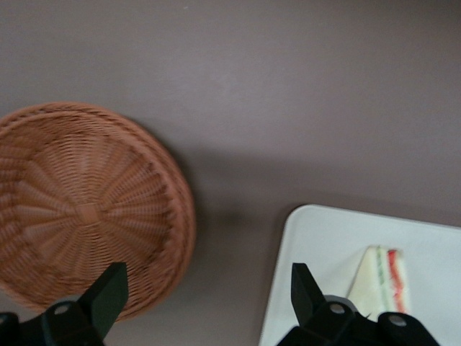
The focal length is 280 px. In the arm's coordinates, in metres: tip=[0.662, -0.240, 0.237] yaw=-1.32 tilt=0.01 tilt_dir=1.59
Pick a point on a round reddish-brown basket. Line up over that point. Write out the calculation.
Round reddish-brown basket: at (95, 194)
Spot straight below the gripper: (224, 187)
Gap right in the picture ≈ -0.177 m
Gap up in the picture ≈ -0.006 m
Picture right, in the arm's axes = (cos(yaw), sin(yaw)) = (cos(-1.32), sin(-1.32)) = (0.248, -0.969)
Picture up, in the arm's axes = (-sin(yaw), cos(yaw)) = (0.969, 0.248)
Move = gap right × picture right + gap up × picture up = -0.177 × (0.248, -0.969) + (-0.006) × (0.969, 0.248) = (-0.050, 0.170) m
Target = tip + move = (0.662, -0.240) + (-0.050, 0.170) = (0.612, -0.070) m
Distance to move = √((-0.050)² + 0.170²) = 0.177 m
Lined up before moving (within 0.02 m)? 0.177 ≥ 0.02, so no
